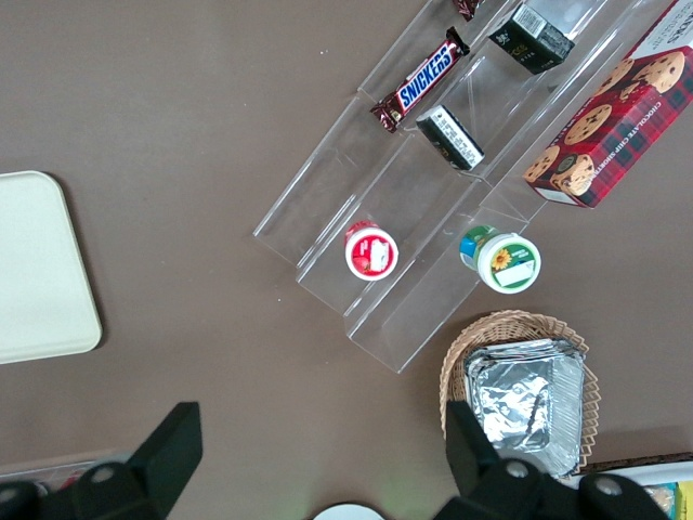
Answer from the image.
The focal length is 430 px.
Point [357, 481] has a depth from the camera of 0.691 meters.
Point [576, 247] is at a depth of 0.627 meters.
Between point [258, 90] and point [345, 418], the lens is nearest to point [258, 90].
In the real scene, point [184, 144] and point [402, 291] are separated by 0.355 meters, point to point.
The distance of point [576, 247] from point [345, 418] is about 0.429 meters.
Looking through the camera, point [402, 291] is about 0.615 meters away.
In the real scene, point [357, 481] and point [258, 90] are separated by 0.604 meters, point to point.
